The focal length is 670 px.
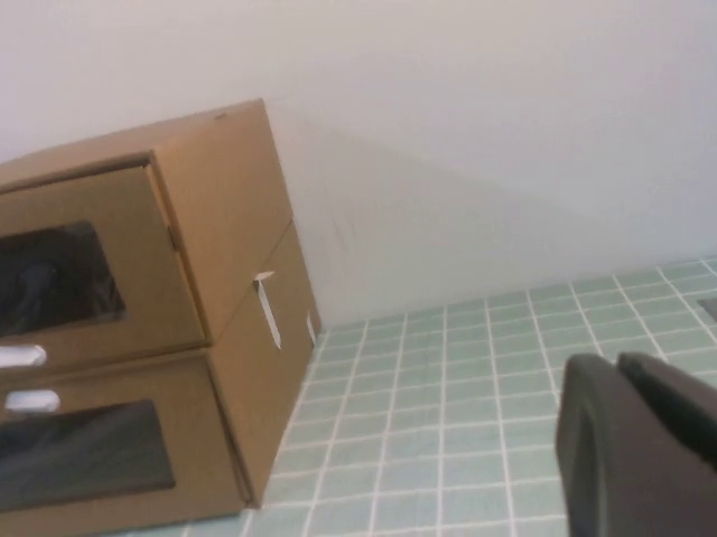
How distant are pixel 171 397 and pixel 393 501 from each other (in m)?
0.18

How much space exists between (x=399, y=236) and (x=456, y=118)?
0.15m

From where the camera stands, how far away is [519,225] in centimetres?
78.7

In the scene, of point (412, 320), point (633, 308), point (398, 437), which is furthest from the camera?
point (412, 320)

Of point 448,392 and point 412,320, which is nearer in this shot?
point 448,392

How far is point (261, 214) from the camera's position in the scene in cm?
65.9

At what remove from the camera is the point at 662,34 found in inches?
27.45

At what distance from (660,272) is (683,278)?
0.03 metres

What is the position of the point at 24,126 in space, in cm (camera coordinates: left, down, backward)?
(37.9, -17.4, -79.4)

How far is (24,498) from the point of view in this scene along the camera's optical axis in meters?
0.53

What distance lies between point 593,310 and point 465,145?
0.742 feet

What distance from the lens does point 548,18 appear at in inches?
27.65

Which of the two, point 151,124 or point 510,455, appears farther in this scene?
point 151,124

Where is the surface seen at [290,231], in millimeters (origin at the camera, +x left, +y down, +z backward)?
(68, -52, -776)

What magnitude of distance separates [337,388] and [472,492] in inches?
8.88

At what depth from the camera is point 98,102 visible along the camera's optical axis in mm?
777

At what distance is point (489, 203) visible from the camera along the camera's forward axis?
78.1cm

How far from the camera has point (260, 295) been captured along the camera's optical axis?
614 mm

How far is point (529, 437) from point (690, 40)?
454 millimetres

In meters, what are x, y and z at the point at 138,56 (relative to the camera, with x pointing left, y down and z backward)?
(0.234, -0.244, -0.755)

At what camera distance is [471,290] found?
82.2cm

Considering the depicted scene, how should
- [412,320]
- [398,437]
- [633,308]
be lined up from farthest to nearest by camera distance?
[412,320] > [633,308] > [398,437]

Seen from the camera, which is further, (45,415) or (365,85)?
(365,85)
